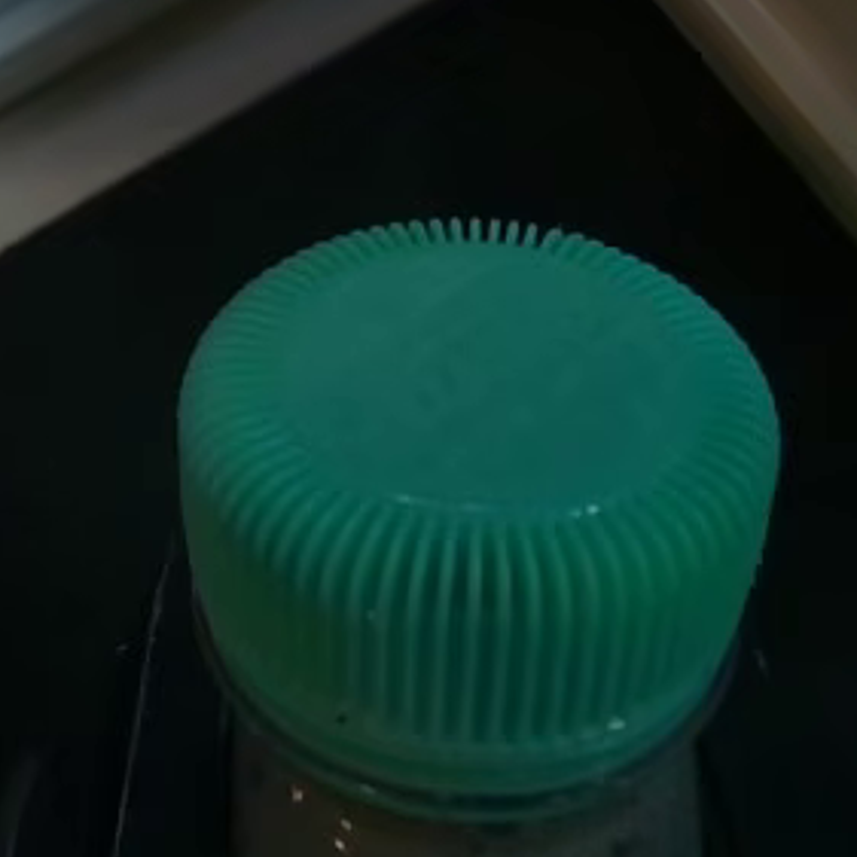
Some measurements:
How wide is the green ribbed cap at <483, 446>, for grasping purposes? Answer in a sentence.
The width of the green ribbed cap at <483, 446> is 3.1 centimetres.
